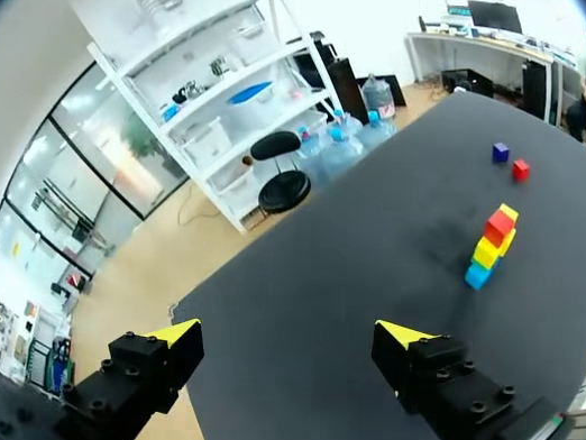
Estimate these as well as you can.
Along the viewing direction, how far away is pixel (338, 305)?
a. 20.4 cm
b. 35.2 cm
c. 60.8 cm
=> b
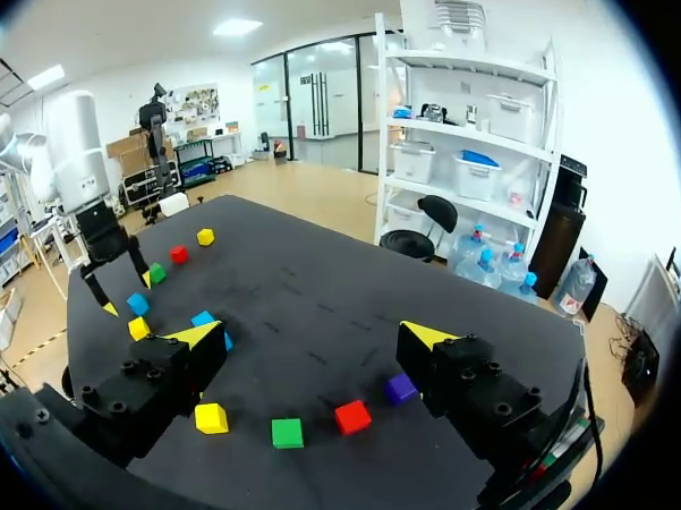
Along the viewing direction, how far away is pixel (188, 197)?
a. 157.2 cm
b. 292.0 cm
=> b
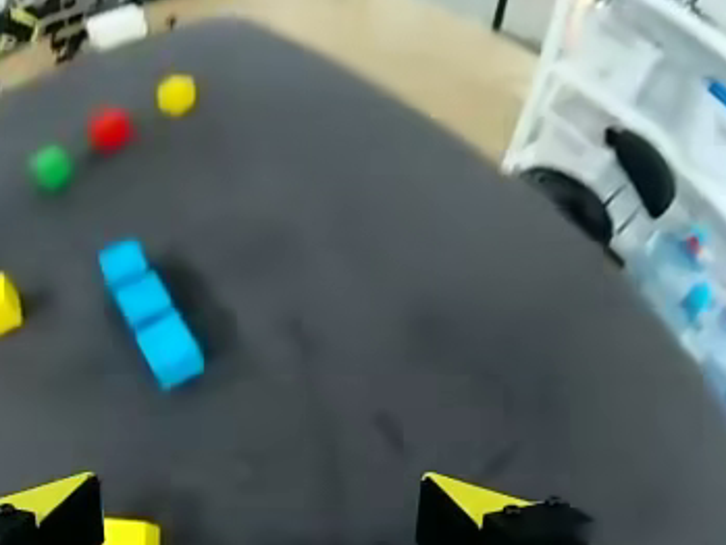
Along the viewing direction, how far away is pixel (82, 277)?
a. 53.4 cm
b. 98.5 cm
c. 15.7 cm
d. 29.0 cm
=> d
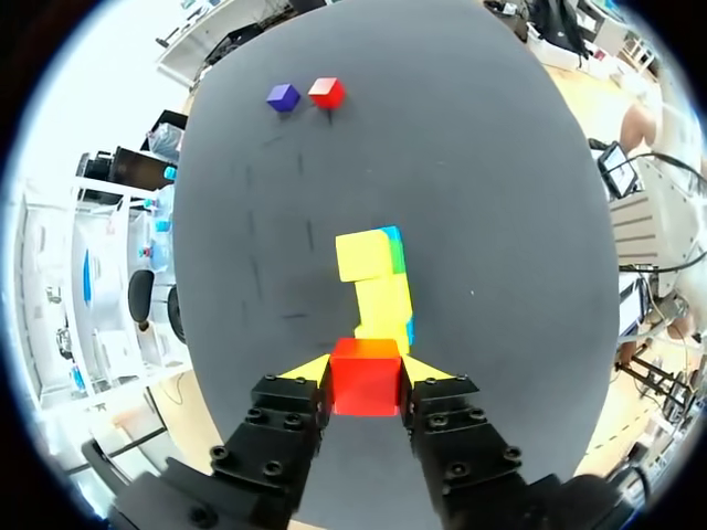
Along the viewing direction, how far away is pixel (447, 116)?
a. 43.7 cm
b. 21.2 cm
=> b
